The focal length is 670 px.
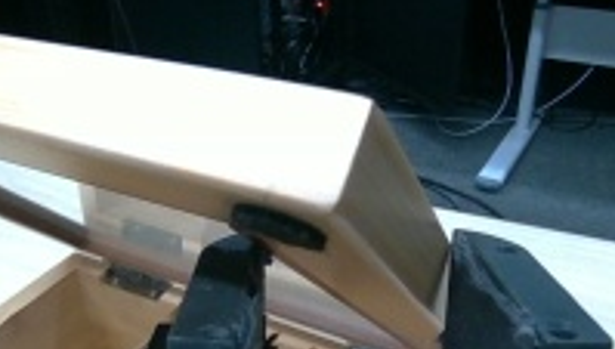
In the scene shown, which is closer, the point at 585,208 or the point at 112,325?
the point at 112,325

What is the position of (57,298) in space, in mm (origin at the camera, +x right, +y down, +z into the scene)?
(-124, 62, 327)

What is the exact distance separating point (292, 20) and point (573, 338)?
2192 millimetres

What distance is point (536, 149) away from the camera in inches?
79.06

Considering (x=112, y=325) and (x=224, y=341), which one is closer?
(x=224, y=341)

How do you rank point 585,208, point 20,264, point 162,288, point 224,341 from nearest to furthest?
point 224,341, point 162,288, point 20,264, point 585,208

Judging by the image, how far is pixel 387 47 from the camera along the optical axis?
2.237 meters

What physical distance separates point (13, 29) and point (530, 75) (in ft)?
4.578

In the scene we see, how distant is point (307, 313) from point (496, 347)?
21.4 centimetres

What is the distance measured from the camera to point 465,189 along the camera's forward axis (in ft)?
5.957

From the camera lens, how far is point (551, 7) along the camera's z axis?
188.8 cm

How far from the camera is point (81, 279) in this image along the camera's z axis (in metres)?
0.338

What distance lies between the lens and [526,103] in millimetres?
2002

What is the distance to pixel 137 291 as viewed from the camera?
32.8cm

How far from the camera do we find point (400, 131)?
2163mm

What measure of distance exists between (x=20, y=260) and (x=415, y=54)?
72.77 inches

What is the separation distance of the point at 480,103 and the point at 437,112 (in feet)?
0.559

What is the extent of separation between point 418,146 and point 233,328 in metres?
2.013

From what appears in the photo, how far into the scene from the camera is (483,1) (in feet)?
6.929

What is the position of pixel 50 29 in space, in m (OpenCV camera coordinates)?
(-0.614, -0.344, 1.635)

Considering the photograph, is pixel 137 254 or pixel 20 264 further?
pixel 20 264

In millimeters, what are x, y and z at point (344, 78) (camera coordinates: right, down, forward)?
(126, -323, 2352)

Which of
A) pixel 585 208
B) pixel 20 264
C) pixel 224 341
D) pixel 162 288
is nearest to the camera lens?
pixel 224 341
